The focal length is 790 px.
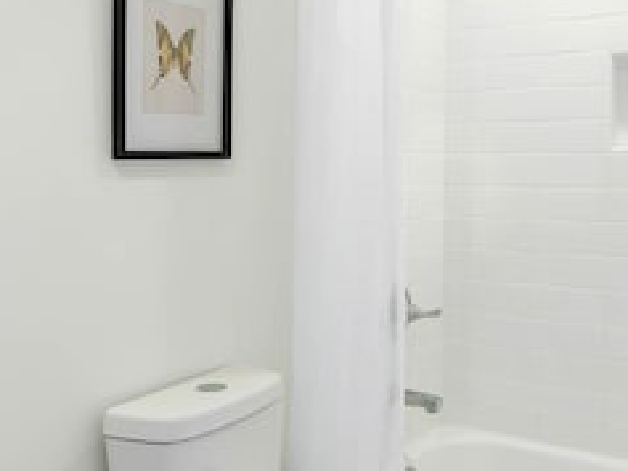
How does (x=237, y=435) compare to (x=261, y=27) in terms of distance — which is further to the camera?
(x=261, y=27)

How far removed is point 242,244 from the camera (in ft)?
6.37

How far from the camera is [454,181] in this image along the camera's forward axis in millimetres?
2703

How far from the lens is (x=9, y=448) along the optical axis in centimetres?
147

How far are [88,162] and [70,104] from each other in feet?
0.38

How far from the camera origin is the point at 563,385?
2.51 metres

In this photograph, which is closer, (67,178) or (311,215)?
(67,178)

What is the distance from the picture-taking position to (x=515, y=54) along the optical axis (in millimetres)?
2537

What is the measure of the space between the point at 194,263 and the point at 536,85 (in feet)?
4.34

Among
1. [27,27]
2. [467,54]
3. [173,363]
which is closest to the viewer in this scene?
[27,27]

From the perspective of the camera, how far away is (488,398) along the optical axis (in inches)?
105

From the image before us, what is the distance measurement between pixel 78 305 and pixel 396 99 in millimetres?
831

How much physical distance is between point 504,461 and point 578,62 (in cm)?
132

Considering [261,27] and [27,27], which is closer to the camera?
[27,27]

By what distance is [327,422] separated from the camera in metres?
1.93

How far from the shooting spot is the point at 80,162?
155 centimetres

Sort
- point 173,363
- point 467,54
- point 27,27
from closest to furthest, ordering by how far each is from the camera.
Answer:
1. point 27,27
2. point 173,363
3. point 467,54

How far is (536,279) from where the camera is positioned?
2.55 meters

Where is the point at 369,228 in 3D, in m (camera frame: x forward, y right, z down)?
(1.88, 0.14, -0.02)

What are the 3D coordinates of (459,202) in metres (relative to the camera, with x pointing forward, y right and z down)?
(2.69, 0.51, -0.12)

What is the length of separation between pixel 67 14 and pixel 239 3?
50 centimetres

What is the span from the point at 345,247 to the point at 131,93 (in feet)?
2.02

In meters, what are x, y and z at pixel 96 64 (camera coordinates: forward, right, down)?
(1.57, -0.42, -0.34)
